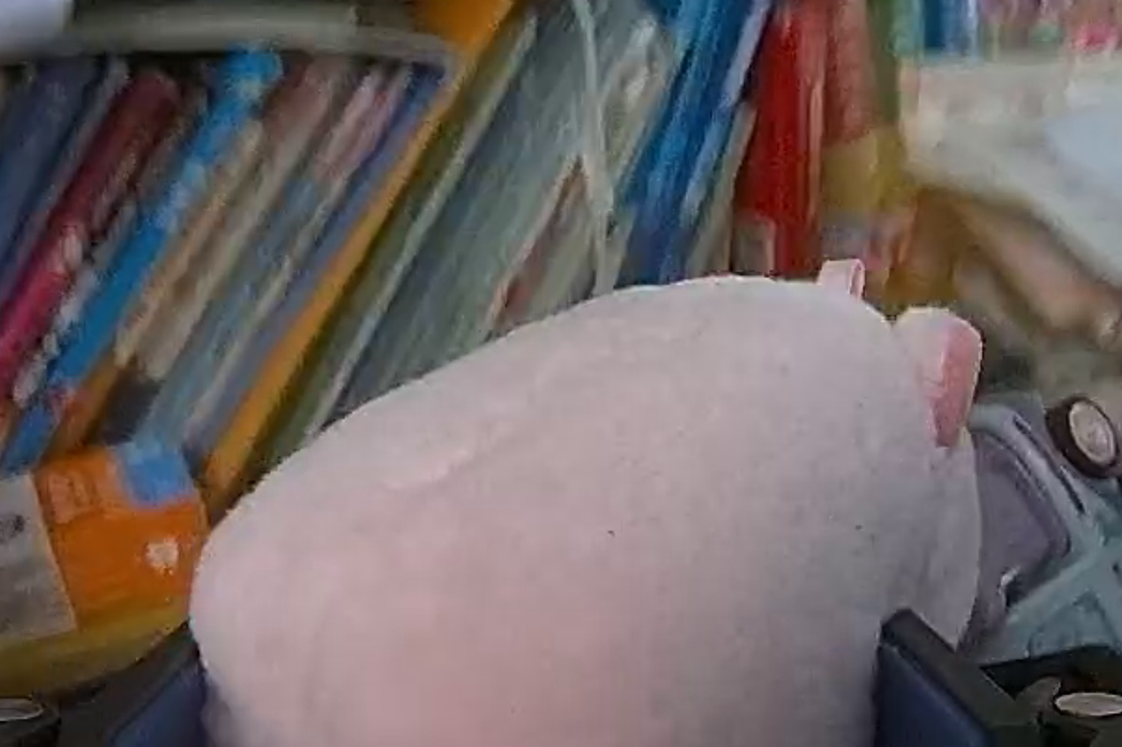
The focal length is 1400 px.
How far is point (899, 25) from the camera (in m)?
0.660
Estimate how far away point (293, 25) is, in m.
0.508
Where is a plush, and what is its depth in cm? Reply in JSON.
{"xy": [537, 645], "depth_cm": 11.7}
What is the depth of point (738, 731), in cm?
11.9
